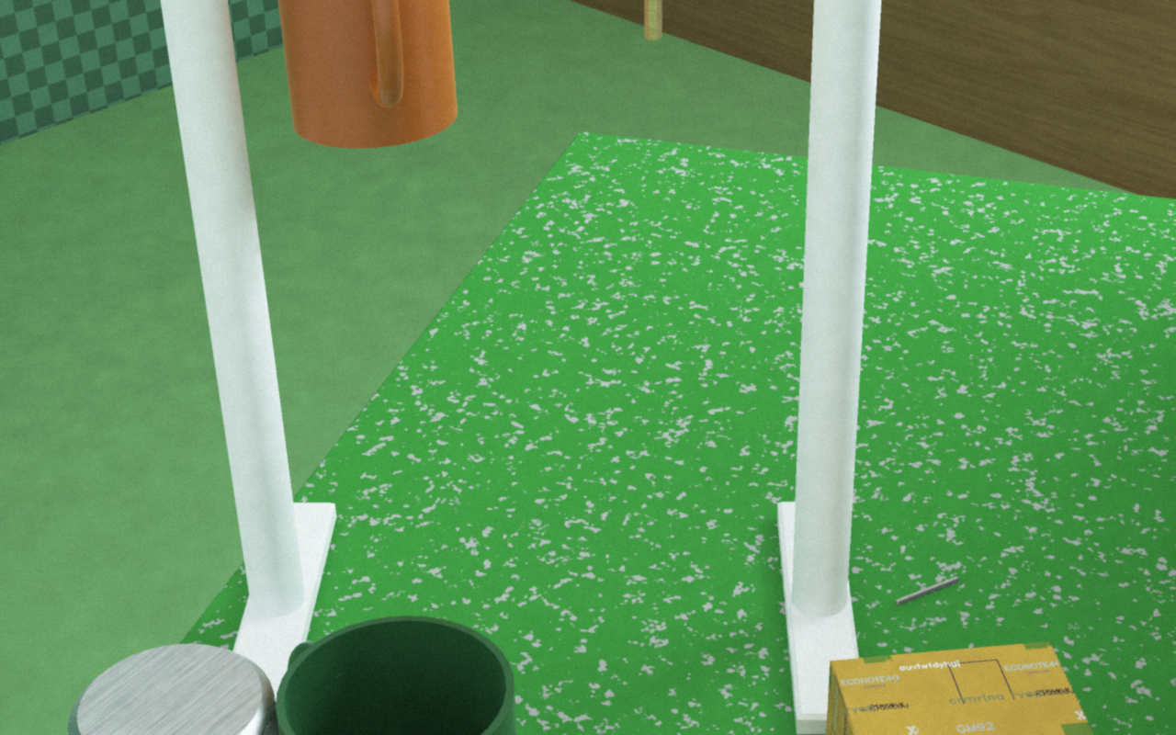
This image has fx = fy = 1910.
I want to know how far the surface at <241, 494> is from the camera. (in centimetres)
about 85 centimeters
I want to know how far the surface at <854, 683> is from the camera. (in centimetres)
about 78 centimeters
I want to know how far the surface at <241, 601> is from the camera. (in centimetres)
about 92 centimeters
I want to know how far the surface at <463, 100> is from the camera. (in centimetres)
about 360 centimeters
